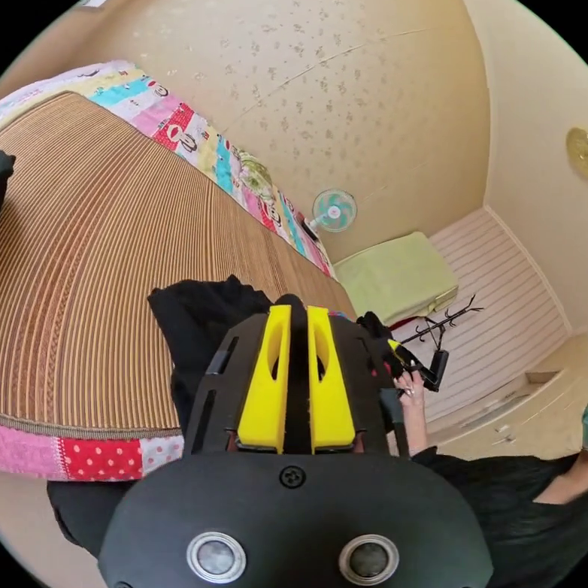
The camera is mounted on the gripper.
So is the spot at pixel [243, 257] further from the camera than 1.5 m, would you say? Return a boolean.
false
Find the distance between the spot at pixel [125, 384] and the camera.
0.24 m
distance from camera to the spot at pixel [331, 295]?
1.42 m
